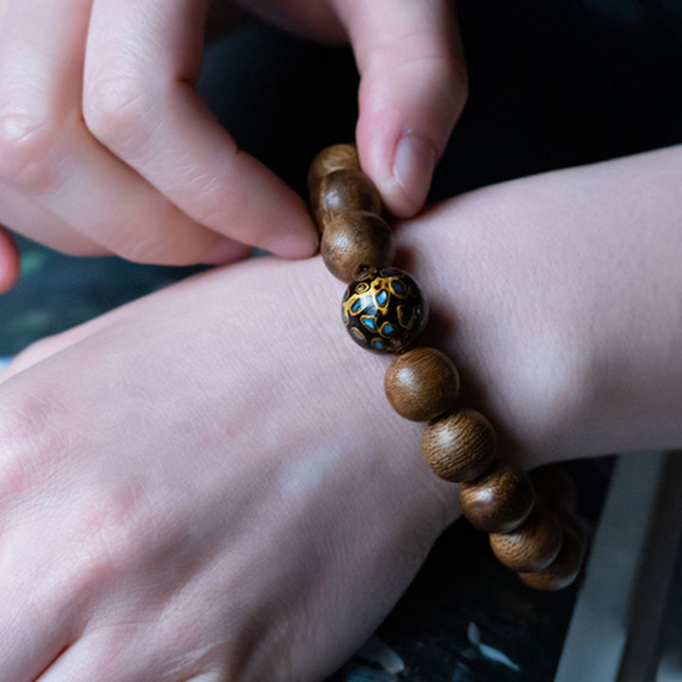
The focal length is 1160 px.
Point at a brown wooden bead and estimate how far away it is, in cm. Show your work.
Position in the image: (459, 445)
Edge pixels: (423, 457), (493, 433)
Apparent size = √((493 − 423)² + (457 − 433)²) = 74 px
True size ≈ 1.4 cm
Distance from the camera = focal length × true size / apparent size = 1160 × 1.4 / 74 = 21.9 cm
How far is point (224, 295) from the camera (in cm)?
24.4
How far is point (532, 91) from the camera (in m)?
0.295
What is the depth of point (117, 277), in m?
0.309
